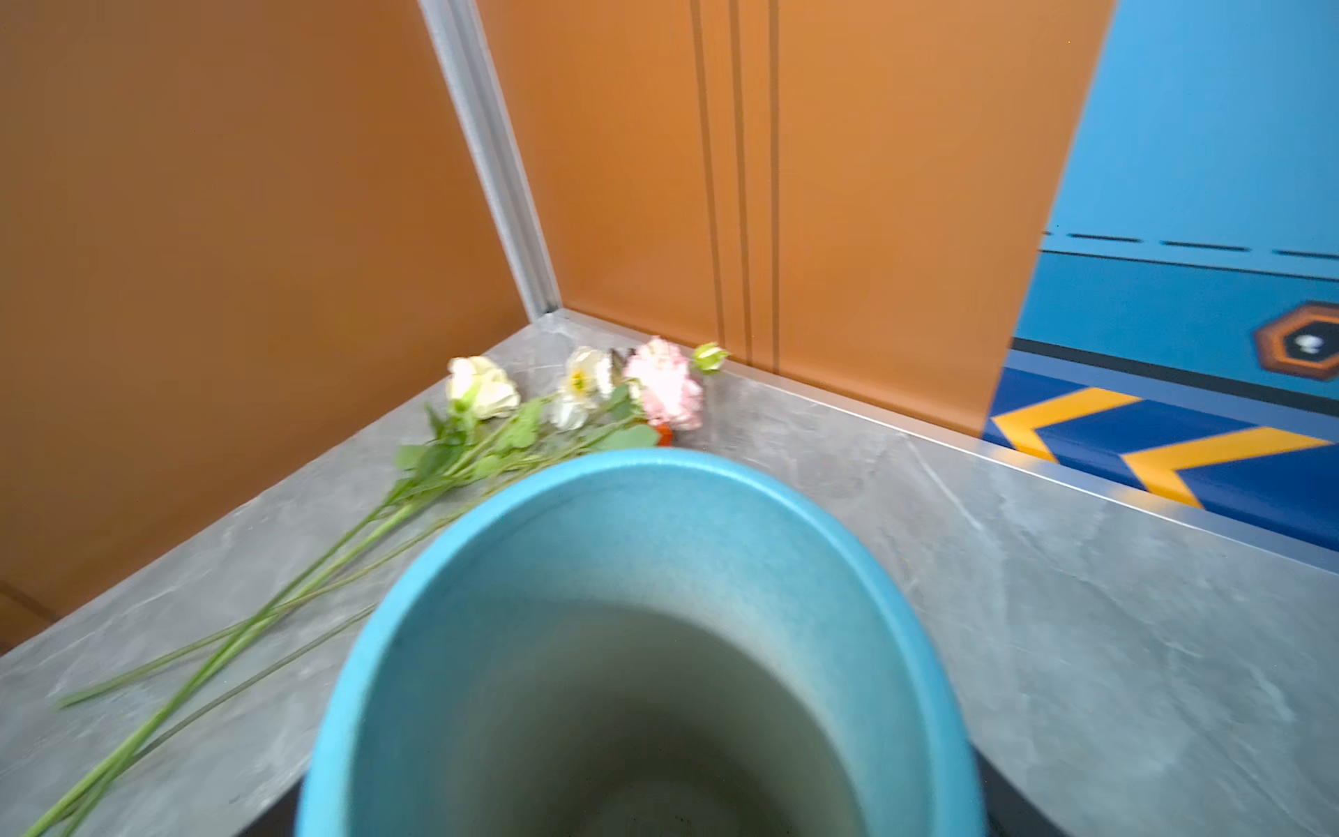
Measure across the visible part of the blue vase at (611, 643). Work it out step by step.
Physical span ~ 7.0 cm
Opposite edges: (357, 643), (928, 643)
Span in the image = 928 - 357 = 571 px
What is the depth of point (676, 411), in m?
0.352
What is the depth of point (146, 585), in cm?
42.9
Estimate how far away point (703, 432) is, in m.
0.457
